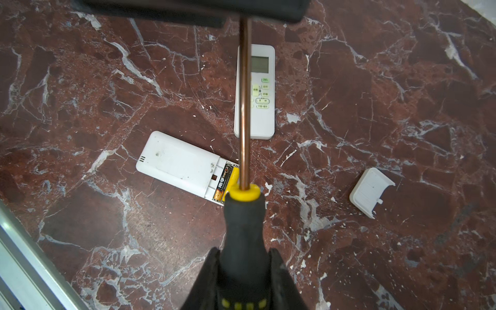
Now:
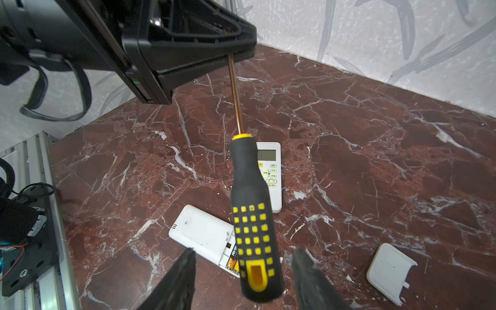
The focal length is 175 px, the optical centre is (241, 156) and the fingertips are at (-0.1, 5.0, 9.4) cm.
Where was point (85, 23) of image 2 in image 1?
out of view
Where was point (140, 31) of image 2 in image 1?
out of view
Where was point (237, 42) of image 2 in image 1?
out of view
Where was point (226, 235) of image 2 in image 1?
[210, 166]
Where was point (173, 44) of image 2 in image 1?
out of view
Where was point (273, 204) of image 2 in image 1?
[263, 130]
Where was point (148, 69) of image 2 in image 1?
out of view
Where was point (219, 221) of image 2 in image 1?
[200, 151]
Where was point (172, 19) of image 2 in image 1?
out of view
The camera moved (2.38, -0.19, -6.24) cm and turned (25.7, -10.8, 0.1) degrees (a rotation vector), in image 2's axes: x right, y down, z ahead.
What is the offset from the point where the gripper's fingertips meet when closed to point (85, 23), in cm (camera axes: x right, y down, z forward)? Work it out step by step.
In image 1: out of view, so can't triangulate
Estimated depth ≈ 8.8 cm
Right of the camera ≈ -7.8 cm
Down from the camera ≈ -6.3 cm
From the fingertips = (right, down, depth) − fingertips = (-7.8, -6.3, 8.8) − (-0.1, 5.0, 9.4) = (-7.7, -11.3, -0.6) cm
If I closed now, would that point be between the fingertips? no
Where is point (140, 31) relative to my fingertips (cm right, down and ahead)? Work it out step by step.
In image 1: out of view, so can't triangulate
Estimated depth ≈ 10.2 cm
Right of the camera ≈ -5.9 cm
Down from the camera ≈ -6.8 cm
From the fingertips = (right, down, depth) − fingertips = (-5.9, -6.8, 10.2) − (-0.1, 5.0, 9.4) = (-5.8, -11.8, 0.8) cm
If I closed now, would that point be between the fingertips? no
